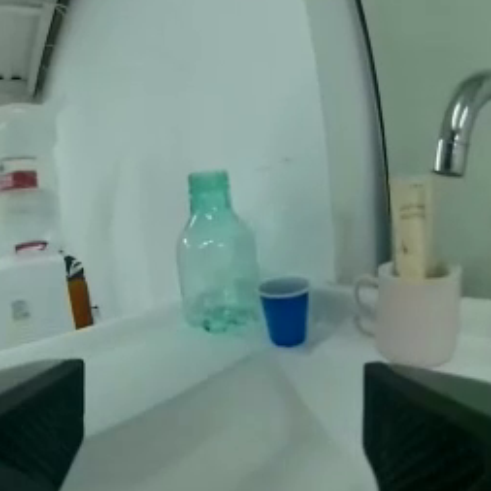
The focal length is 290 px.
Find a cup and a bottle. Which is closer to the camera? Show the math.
Cup: at (412, 321), depth ≈ 24.9 cm
Bottle: at (218, 270), depth ≈ 42.4 cm
Compare the depths: 24.9 < 42.4
Answer: cup
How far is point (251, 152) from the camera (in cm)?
53.2
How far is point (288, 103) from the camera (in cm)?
45.2
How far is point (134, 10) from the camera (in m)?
0.900
